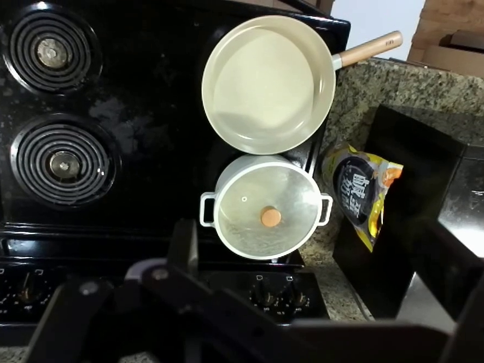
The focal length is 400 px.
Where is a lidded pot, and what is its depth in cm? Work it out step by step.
Pixel: (257, 229)
Opposite edges: (229, 248), (301, 167)
Apparent size = sqrt((301 - 229)**2 + (248 - 167)**2) = 108 px
Physical size ~ 23.9 cm
Distance from the camera = focal length * physical size / apparent size = 400 * 23.9 / 108 = 88.5 cm
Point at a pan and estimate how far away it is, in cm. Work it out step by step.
Pixel: (269, 82)
Opposite edges: (246, 22), (331, 105)
Apparent size = sqrt((331 - 246)**2 + (105 - 22)**2) = 119 px
Physical size ~ 24.8 cm
Distance from the camera = focal length * physical size / apparent size = 400 * 24.8 / 119 = 83.4 cm
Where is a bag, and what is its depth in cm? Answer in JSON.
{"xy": [355, 186], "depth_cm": 88.1}
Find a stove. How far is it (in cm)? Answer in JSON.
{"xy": [153, 109], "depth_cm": 87.1}
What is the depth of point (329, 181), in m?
0.998
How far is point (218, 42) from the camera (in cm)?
83.5
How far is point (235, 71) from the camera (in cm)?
84.1
